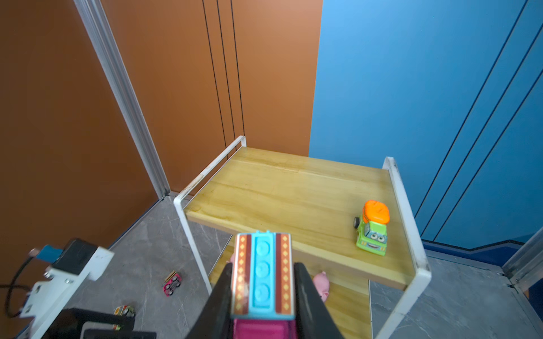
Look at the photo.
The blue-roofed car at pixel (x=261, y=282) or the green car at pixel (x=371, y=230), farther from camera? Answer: The green car.
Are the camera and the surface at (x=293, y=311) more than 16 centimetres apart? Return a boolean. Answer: False
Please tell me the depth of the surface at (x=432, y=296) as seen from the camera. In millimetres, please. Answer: 476 millimetres.
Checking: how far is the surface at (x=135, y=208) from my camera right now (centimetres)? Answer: 73.7 centimetres.
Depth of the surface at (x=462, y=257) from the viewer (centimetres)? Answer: 57.0 centimetres.
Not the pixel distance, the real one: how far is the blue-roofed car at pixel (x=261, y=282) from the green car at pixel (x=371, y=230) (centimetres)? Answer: 17.9 centimetres.
